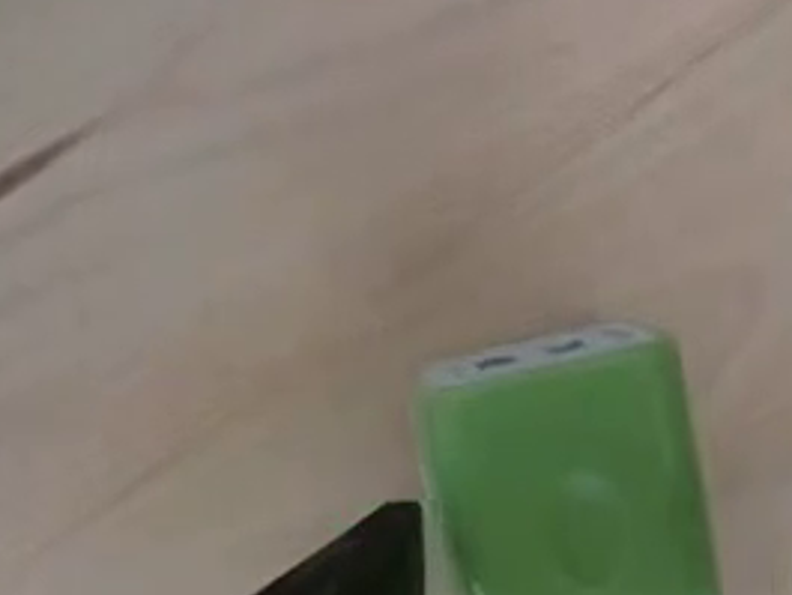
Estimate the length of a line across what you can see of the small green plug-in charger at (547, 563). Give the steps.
Real span ≈ 3.0 cm
Endpoints: (457, 579), (707, 535)
Span in pixels = √((707 - 457)² + (579 - 535)²) = 254 px
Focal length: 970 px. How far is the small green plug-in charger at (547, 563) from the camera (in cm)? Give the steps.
Distance = focal length · real span / span in pixels = 970 · 3.0 / 254 = 11.5 cm
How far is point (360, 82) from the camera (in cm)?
13.3
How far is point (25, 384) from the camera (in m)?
0.133
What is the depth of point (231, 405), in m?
0.136
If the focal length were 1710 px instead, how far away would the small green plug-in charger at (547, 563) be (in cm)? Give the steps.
Distance = focal length · real span / span in pixels = 1710 · 3.0 / 254 = 20.2 cm
